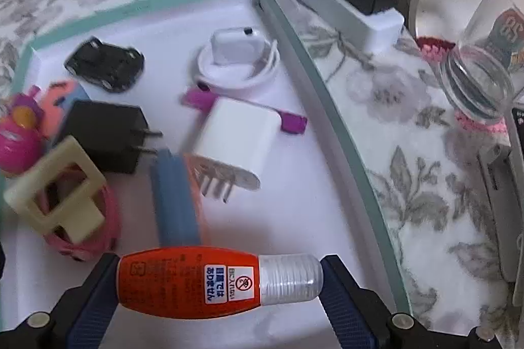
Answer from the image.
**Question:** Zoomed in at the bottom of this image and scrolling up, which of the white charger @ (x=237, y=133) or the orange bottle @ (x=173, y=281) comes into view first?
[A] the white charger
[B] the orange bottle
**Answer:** [B]

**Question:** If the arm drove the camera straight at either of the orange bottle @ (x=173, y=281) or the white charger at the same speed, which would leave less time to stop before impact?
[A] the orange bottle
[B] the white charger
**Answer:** [A]

